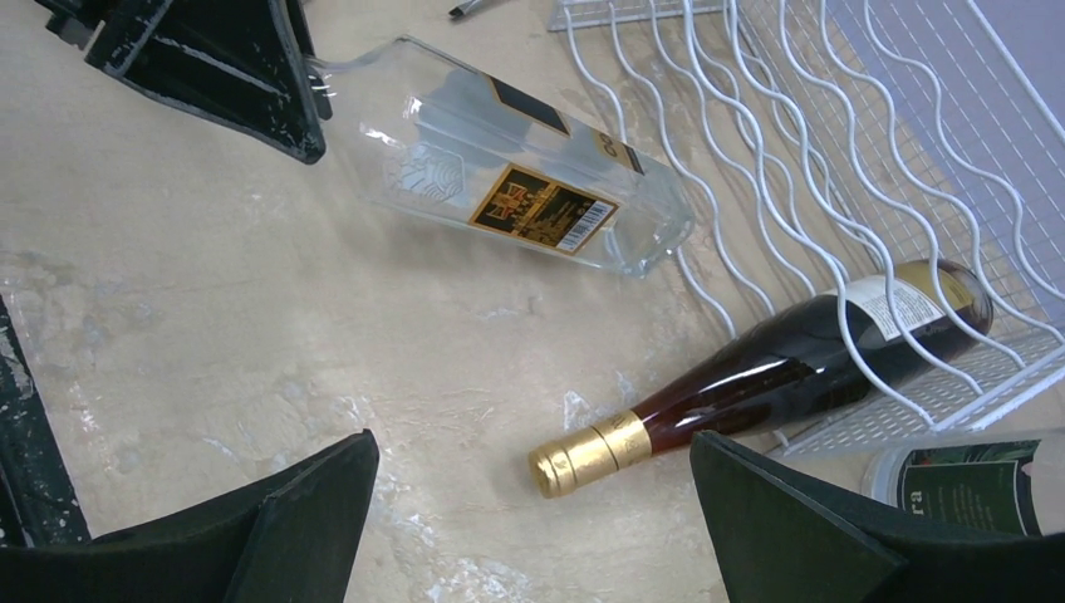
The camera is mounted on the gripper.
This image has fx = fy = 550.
Is the gold foil cap seen at (608, 446)'s width bigger than 5 centimeters?
Answer:
No
Please determine how far apart the dark bottle seen at (781, 376) and the gold foil cap seen at (608, 446) are. Measure in cm. Round it.
Answer:
11 centimeters
How far does the gold foil cap seen at (608, 446) extend at its longest (cm)? Round it.
Answer:
6 centimeters
